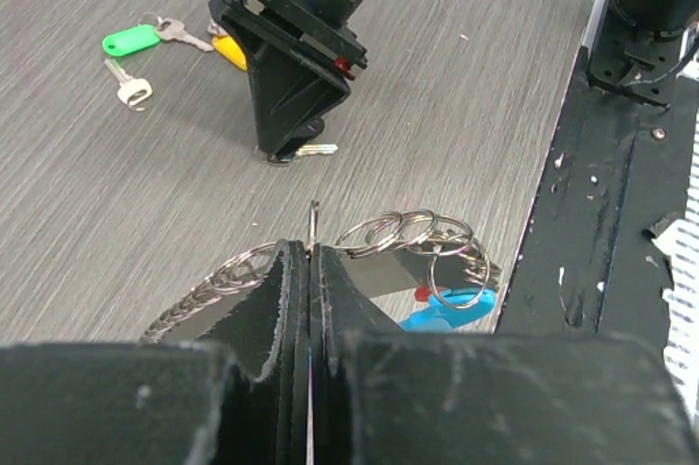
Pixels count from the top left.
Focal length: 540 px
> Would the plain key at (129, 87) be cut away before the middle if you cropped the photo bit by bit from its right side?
no
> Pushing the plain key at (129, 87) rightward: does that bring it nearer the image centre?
yes
